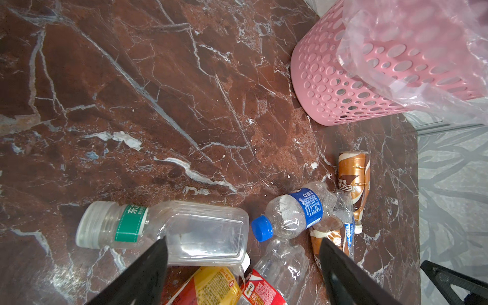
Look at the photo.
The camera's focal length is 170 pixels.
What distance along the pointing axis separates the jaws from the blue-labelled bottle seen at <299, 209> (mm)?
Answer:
128 millimetres
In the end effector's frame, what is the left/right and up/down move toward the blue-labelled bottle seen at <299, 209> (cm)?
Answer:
8.5 centimetres to the right / 9.6 centimetres down
